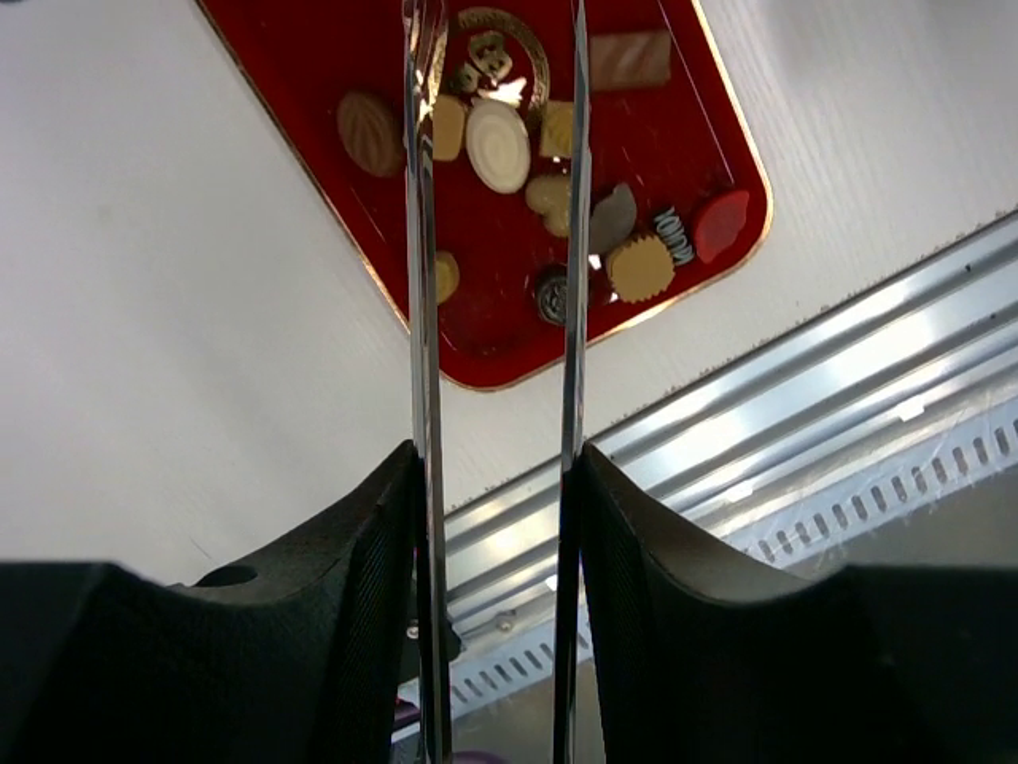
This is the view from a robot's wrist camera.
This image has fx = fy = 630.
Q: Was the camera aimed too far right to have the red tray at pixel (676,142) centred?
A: no
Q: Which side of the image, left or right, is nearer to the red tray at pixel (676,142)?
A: right
